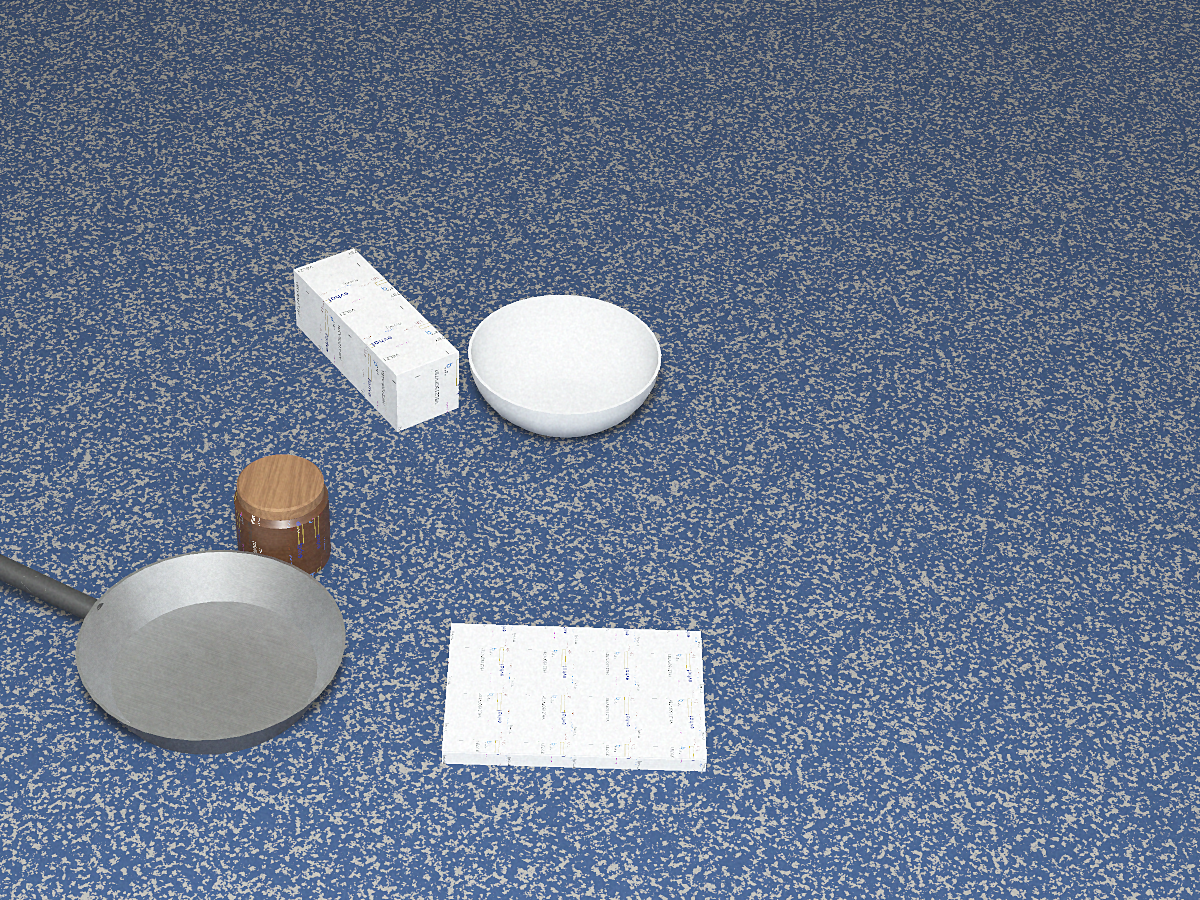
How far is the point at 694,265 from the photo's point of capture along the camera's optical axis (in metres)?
2.597

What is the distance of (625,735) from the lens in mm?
2025

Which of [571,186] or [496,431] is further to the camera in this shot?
[571,186]

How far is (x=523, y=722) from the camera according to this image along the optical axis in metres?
2.031

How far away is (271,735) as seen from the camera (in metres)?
2.011

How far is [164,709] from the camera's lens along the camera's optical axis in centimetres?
204.0

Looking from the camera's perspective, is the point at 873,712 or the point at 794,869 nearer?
the point at 794,869

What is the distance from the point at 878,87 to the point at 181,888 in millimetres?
1484

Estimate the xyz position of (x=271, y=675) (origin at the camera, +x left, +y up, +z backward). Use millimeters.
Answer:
(299, -205, -2078)

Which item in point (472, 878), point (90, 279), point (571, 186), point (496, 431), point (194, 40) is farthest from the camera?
point (194, 40)

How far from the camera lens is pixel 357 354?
7.766 ft

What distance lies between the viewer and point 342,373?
241.9 cm

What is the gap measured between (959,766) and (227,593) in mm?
696

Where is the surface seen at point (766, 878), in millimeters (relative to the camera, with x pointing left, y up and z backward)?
(-141, -362, -1929)

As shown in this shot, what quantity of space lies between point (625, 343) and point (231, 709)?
62.1 centimetres

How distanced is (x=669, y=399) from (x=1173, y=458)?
528mm

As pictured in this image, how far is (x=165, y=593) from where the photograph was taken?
2130 mm

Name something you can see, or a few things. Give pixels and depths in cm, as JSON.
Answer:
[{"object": "jar", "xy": [284, 511], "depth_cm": 211.3}, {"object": "pan", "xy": [202, 646], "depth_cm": 210.2}]
